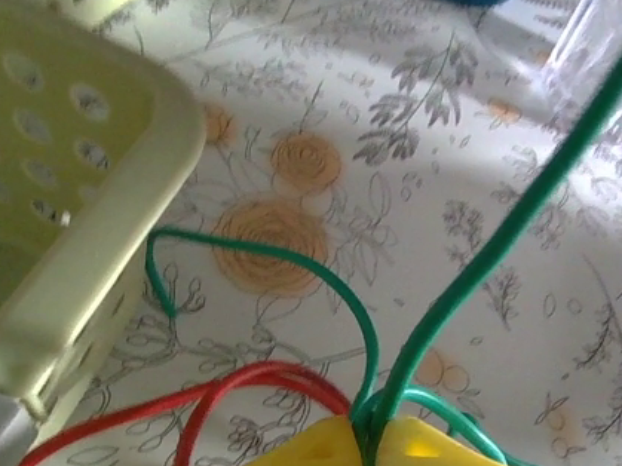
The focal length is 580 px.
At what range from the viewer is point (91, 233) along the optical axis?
91 mm

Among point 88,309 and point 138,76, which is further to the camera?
point 138,76

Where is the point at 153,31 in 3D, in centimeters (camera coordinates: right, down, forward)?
(-6.3, -8.1, 23.9)

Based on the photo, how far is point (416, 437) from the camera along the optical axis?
8.3cm

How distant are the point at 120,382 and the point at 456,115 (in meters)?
0.176

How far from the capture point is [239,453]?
0.158 metres

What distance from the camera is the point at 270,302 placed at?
0.605 ft

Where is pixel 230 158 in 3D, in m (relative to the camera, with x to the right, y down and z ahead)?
(-0.028, -0.027, 0.212)

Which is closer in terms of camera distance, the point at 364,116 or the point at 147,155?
the point at 147,155

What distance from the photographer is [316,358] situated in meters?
0.177

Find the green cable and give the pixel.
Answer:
(578, 138)

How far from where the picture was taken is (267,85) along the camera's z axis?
23.7cm

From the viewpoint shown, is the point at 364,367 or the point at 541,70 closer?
the point at 364,367

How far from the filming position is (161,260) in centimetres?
18.4

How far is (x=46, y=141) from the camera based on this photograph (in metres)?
0.137

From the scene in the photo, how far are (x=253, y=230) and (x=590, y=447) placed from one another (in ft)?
0.434

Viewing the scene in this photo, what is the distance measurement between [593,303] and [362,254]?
3.65 inches

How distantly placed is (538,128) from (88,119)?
0.679 feet
